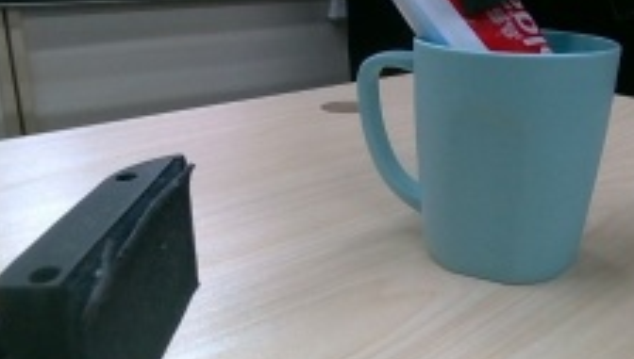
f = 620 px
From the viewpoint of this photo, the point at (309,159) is 42.5 cm away.
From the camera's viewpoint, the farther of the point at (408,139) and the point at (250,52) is the point at (250,52).
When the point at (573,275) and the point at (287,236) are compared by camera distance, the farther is the point at (287,236).
